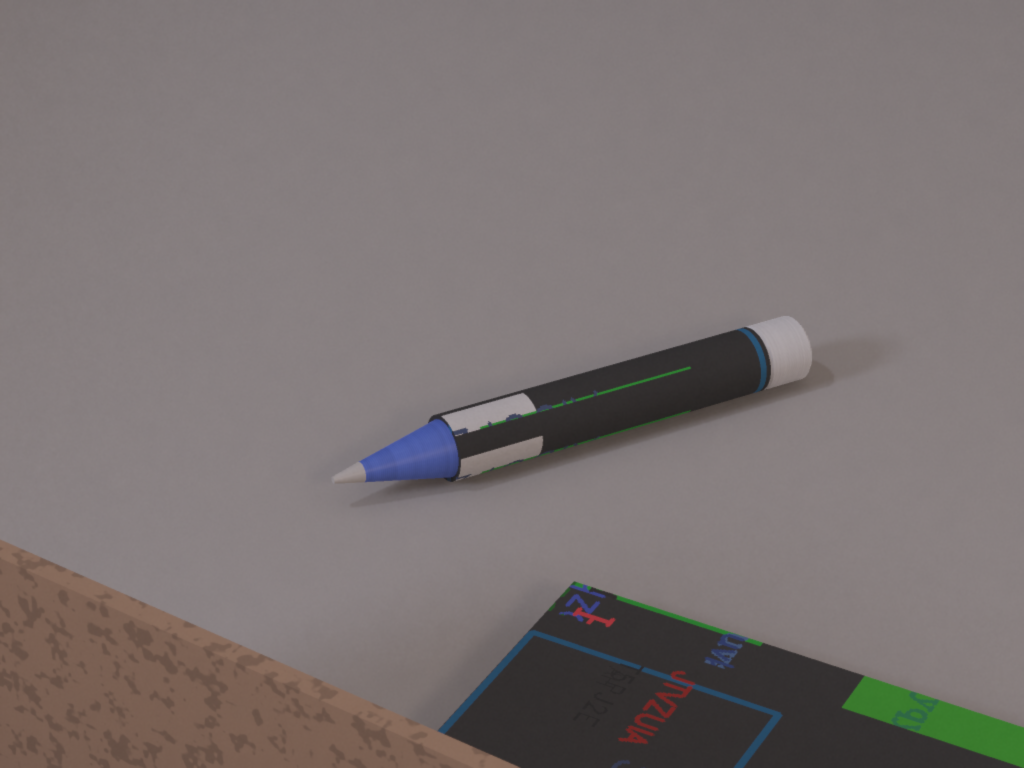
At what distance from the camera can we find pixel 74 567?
742 millimetres

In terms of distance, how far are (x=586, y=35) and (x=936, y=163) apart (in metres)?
0.141

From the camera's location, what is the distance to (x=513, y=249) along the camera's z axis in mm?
889

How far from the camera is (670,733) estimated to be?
26.42 inches

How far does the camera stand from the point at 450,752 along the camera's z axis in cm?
48.8

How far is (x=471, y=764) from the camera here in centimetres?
48.6

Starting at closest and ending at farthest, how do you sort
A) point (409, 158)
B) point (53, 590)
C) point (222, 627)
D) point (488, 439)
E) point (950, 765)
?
1. point (53, 590)
2. point (950, 765)
3. point (222, 627)
4. point (488, 439)
5. point (409, 158)

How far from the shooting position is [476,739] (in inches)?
26.27

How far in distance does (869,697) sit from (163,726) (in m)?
0.213

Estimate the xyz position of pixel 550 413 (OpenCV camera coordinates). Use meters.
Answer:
(0.010, 0.008, 0.782)

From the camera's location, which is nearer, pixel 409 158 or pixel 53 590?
pixel 53 590

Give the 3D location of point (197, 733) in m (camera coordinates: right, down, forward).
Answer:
(-0.055, 0.061, 0.522)

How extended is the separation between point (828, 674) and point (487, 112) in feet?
1.073

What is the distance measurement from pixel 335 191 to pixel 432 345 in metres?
0.097

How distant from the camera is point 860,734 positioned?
67.3 centimetres

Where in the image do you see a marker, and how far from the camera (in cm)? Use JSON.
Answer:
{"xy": [593, 405], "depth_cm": 78.7}

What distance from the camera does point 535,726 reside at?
2.204ft

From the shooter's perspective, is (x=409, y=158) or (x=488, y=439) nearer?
(x=488, y=439)
